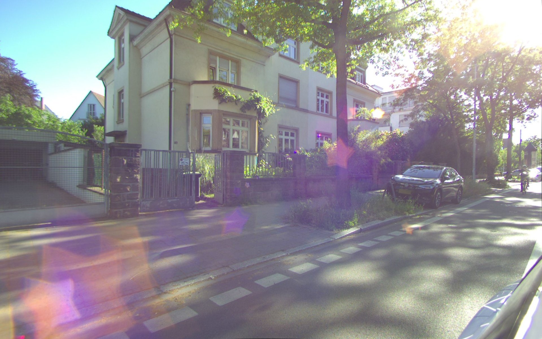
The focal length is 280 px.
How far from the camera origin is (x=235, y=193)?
369 inches

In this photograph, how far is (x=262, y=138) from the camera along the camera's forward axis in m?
16.9

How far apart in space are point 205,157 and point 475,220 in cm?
1057

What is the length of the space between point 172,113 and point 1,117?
21.6 m

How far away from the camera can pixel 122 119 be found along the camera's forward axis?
1639cm

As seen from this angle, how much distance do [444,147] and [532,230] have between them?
71.7ft

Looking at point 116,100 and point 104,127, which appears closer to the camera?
point 116,100

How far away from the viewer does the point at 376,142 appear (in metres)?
21.5

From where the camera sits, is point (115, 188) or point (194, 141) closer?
point (115, 188)

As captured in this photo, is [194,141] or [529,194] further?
[529,194]

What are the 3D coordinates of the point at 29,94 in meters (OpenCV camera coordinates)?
(-32.64, -9.50, 38.43)

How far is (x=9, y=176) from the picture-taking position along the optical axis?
17879mm

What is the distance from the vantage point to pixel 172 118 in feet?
43.1

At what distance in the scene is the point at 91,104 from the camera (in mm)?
53269

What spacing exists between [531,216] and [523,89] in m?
30.5

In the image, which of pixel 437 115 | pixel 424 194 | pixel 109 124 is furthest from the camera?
pixel 437 115

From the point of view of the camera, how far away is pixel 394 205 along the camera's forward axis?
29.5ft

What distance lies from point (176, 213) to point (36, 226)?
2.93 m

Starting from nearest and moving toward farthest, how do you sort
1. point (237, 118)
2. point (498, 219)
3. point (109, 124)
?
point (498, 219) → point (237, 118) → point (109, 124)

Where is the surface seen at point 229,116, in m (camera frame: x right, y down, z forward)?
(-1.89, -2.38, 14.00)

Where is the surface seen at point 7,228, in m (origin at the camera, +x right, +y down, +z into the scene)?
(-5.22, 1.20, 5.64)

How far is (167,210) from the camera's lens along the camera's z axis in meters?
8.19

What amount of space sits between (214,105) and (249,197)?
5.55 meters
